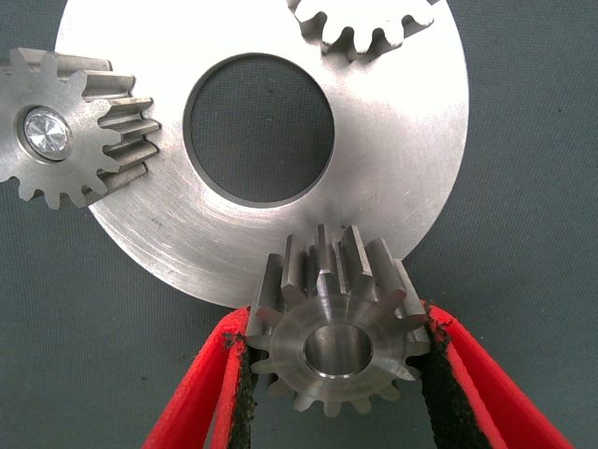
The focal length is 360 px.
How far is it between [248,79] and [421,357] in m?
0.102

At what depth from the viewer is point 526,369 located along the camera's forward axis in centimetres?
16.6

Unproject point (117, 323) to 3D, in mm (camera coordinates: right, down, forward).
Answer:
(-82, 41, 160)

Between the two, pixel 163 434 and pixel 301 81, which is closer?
pixel 163 434

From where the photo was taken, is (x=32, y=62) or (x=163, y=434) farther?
(x=32, y=62)

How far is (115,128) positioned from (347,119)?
2.79 inches

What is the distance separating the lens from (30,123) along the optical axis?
100mm

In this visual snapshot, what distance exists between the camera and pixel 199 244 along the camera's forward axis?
139 millimetres

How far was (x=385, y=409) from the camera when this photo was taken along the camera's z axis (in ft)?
0.563

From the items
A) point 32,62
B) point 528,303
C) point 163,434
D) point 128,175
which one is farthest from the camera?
point 528,303

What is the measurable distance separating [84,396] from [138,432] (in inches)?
1.30

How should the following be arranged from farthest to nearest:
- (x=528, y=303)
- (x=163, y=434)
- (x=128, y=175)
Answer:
(x=528, y=303) > (x=128, y=175) > (x=163, y=434)

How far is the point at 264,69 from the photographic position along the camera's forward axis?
0.398ft

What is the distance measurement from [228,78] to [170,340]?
0.115m

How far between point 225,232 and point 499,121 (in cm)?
10.6

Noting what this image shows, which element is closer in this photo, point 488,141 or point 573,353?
point 488,141

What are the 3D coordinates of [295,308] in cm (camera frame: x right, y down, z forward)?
(-0.1, 1.6, 7.7)

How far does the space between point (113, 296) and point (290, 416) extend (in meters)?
0.099

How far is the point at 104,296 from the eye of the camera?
0.154m

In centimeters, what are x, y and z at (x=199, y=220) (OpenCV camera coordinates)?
(-3.8, -0.4, 13.5)

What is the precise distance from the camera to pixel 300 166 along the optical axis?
133 millimetres

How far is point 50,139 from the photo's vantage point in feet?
0.331

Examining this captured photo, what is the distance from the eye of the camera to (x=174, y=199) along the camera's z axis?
0.437 ft
